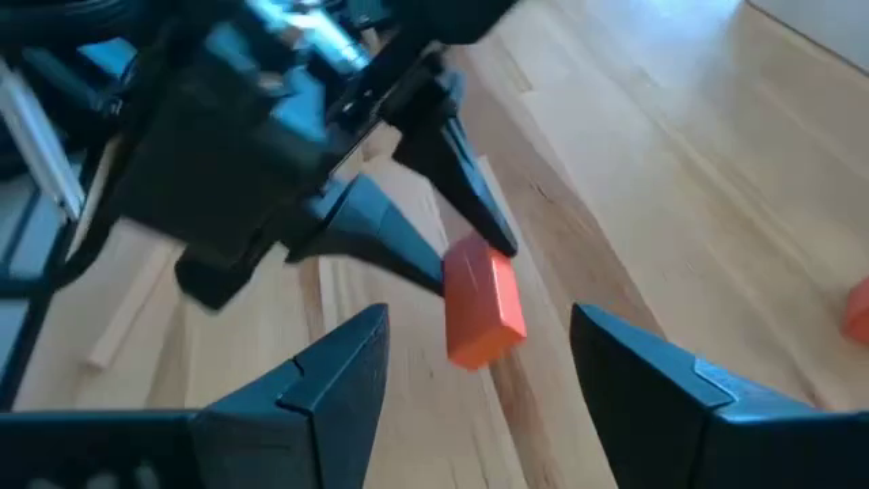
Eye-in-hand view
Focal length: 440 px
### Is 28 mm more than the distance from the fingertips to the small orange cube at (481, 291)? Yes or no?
no

